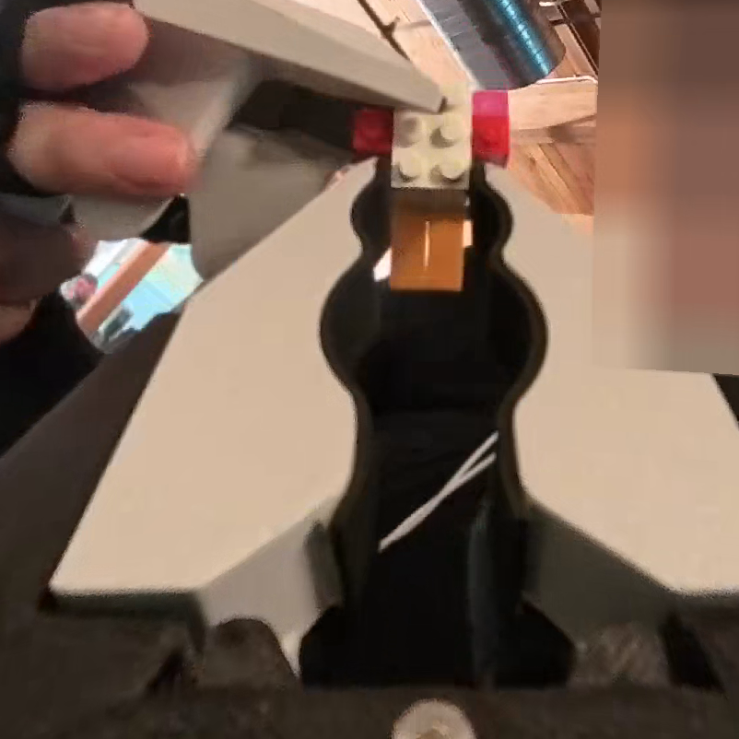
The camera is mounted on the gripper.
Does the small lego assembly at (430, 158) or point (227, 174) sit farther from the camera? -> Point (227, 174)
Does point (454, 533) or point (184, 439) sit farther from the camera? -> Point (454, 533)
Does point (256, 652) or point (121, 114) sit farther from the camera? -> Point (121, 114)
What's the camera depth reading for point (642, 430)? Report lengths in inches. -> 3.1 inches
